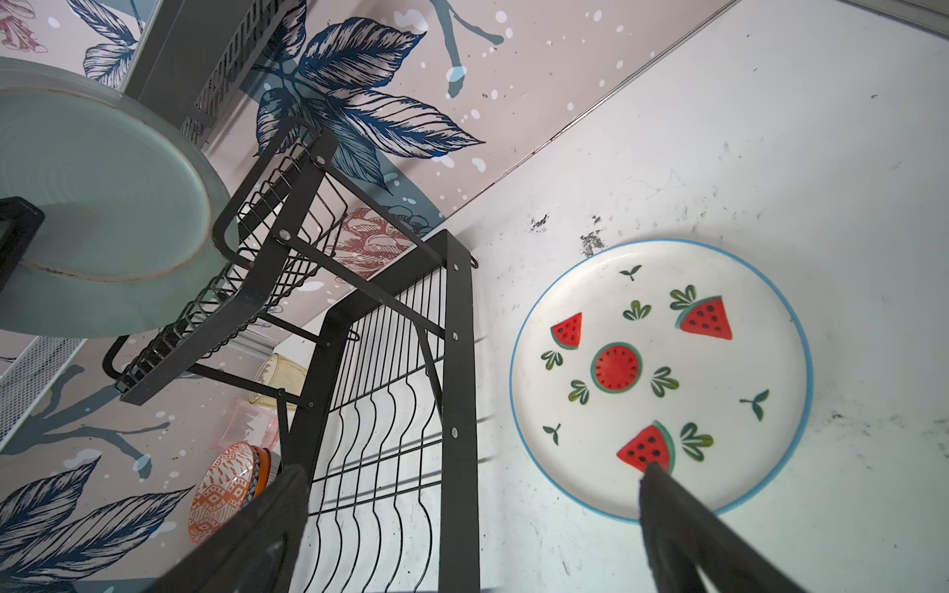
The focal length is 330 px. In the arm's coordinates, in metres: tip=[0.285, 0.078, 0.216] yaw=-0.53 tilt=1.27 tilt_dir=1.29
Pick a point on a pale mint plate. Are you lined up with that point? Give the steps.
Pale mint plate: at (130, 194)
Spot straight below the gripper: (670, 545)
Gap right in the picture ≈ -0.198 m
Gap up in the picture ≈ 0.177 m
Picture right, in the arm's axes = (cos(yaw), sin(yaw)) = (cos(-0.53), sin(-0.53)) = (0.863, -0.506)
Picture up, in the arm's axes = (-sin(yaw), cos(yaw)) = (0.506, 0.863)
Move = gap right × picture right + gap up × picture up = -0.198 × (0.863, -0.506) + 0.177 × (0.506, 0.863) = (-0.081, 0.253) m
Target = tip + move = (0.285, 0.078) + (-0.081, 0.253) = (0.204, 0.331) m
Length of the move = √((-0.081)² + 0.253²) = 0.266 m
Lined up (within 0.02 m)? 0.266 ≥ 0.02, so no
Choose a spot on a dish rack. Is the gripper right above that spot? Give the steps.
Dish rack: at (380, 439)
Spot straight below the gripper: (670, 545)
Gap right in the picture ≈ -0.283 m
Gap up in the picture ≈ 0.118 m
Picture right, in the arm's axes = (cos(yaw), sin(yaw)) = (cos(-0.53), sin(-0.53)) = (0.863, -0.506)
Picture up, in the arm's axes = (-sin(yaw), cos(yaw)) = (0.506, 0.863)
Move = gap right × picture right + gap up × picture up = -0.283 × (0.863, -0.506) + 0.118 × (0.506, 0.863) = (-0.185, 0.245) m
Target = tip + move = (0.285, 0.078) + (-0.185, 0.245) = (0.100, 0.323) m
Length of the move = √((-0.185)² + 0.245²) = 0.307 m
Lined up (within 0.02 m)? 0.307 ≥ 0.02, so no
